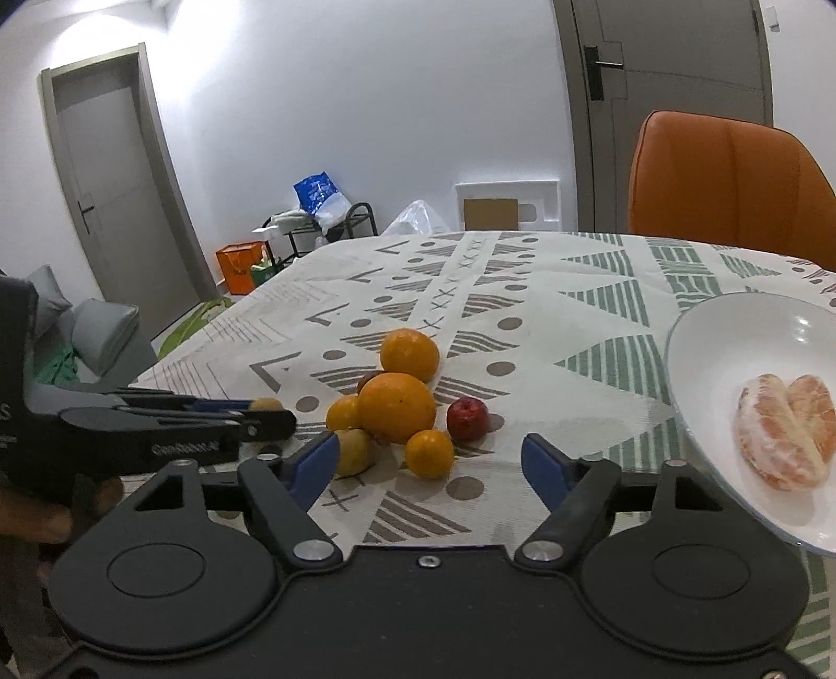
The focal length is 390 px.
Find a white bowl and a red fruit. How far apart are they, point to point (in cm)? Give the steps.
White bowl: at (700, 335), depth ≈ 19.9 cm
Red fruit: at (468, 418), depth ≈ 20.4 cm
Difference across the image ≈ 15.3 cm
Depth difference = 20.4 − 19.9 = 0.5 cm
Total distance = √(difference across the image² + depth difference²) = √(15.3² + 0.5²) = 15.3 cm
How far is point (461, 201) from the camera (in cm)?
164.5
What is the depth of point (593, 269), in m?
0.34
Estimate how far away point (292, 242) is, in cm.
202.8
